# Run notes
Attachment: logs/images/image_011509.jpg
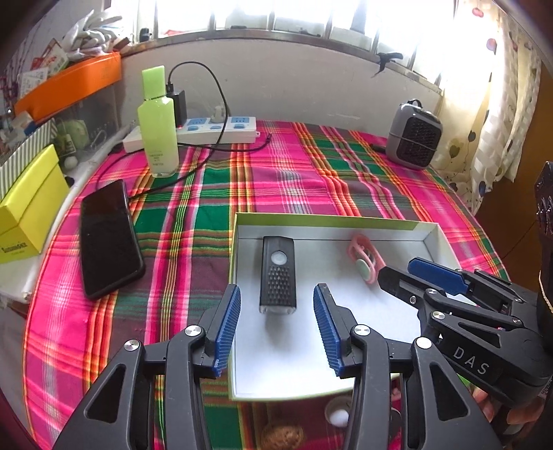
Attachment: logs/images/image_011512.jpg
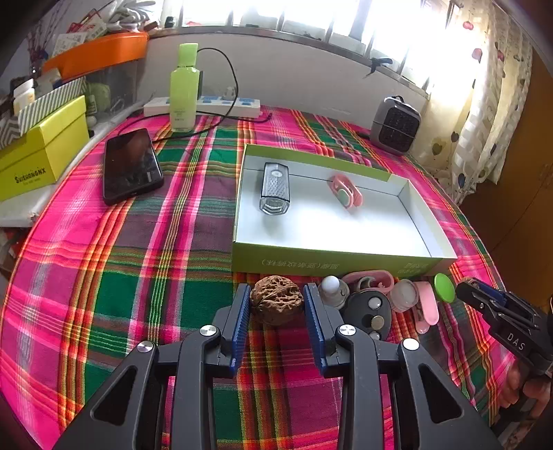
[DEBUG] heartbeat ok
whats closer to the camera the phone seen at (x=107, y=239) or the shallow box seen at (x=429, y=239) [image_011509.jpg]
the phone
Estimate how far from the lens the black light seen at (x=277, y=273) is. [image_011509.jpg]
16.2 centimeters
